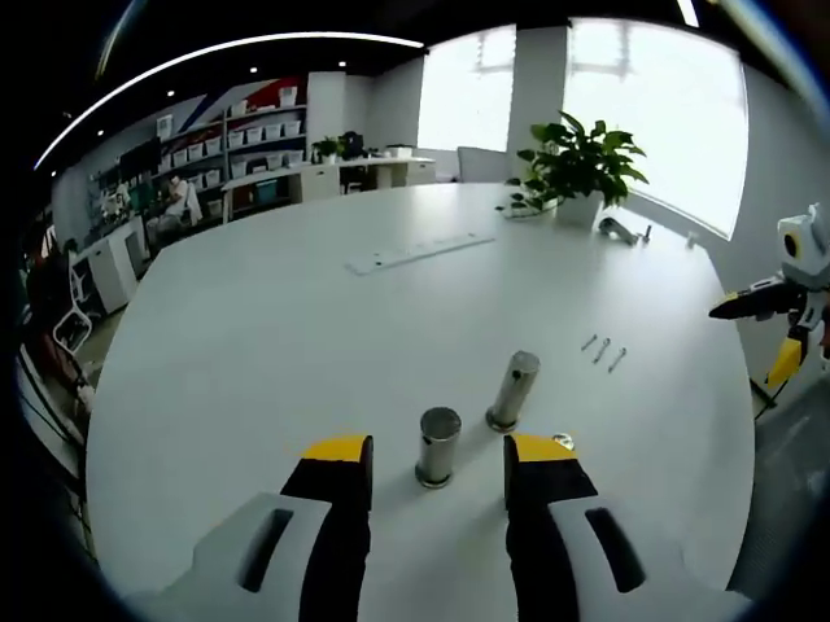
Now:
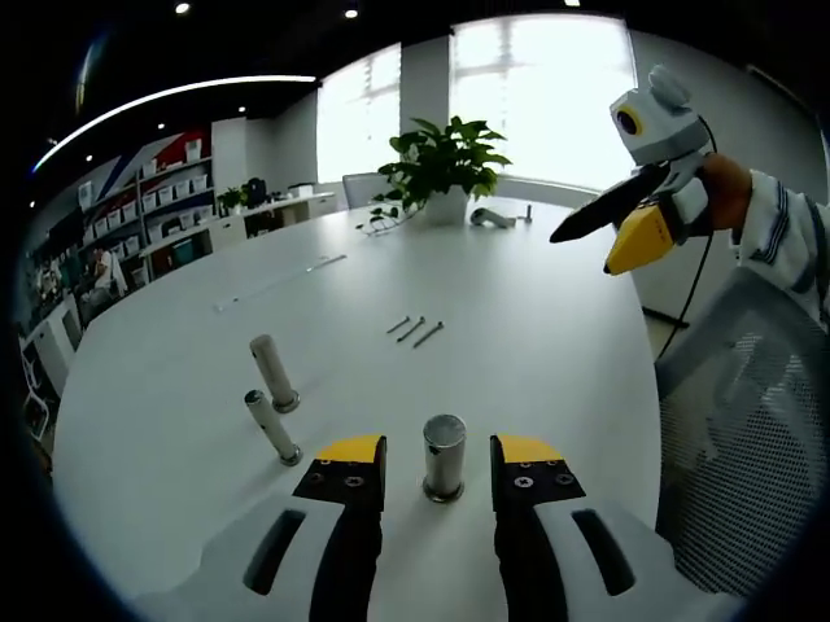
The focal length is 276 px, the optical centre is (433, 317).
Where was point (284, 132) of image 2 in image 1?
[385, 92]
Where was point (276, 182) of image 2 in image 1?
[374, 138]
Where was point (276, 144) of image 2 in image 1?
[376, 102]
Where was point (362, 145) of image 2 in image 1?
[470, 119]
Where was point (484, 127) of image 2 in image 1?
[629, 140]
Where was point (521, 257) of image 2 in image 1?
[656, 285]
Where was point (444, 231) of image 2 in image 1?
[571, 232]
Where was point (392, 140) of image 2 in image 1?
[534, 128]
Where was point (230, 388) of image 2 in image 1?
[411, 386]
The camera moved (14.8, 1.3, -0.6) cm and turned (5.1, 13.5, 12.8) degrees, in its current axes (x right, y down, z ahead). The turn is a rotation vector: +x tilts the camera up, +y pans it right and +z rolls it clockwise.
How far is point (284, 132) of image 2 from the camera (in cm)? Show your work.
Same point in image 1: (385, 92)
Lens distortion: too large to triangulate
Estimated depth: about 371.1 cm
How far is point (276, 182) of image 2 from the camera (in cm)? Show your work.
Same point in image 1: (374, 138)
Lens distortion: too large to triangulate
Estimated depth: about 433.7 cm
